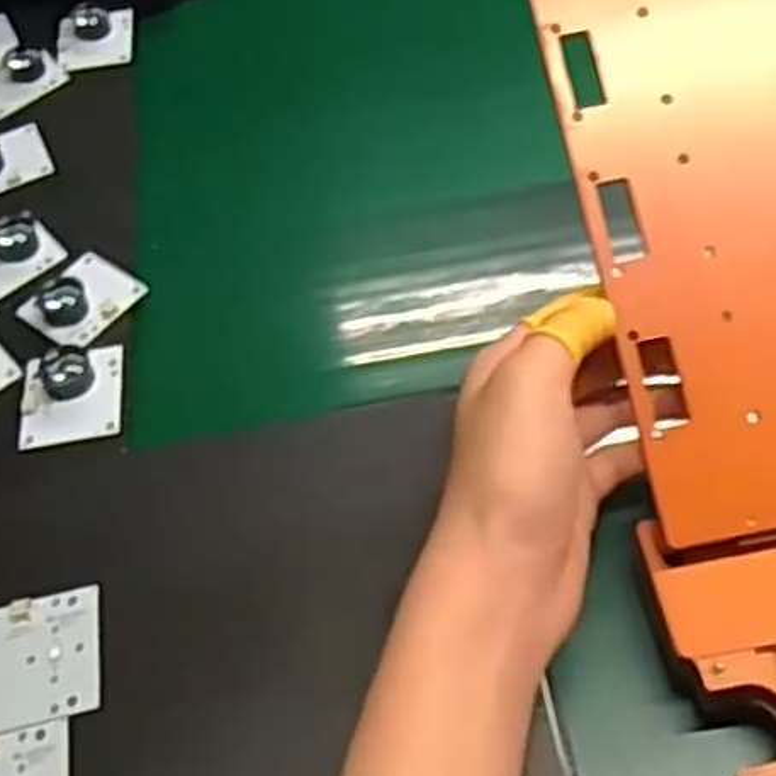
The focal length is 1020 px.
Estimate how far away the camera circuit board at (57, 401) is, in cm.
45.5
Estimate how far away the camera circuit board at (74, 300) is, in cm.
49.3
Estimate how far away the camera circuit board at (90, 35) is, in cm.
62.1
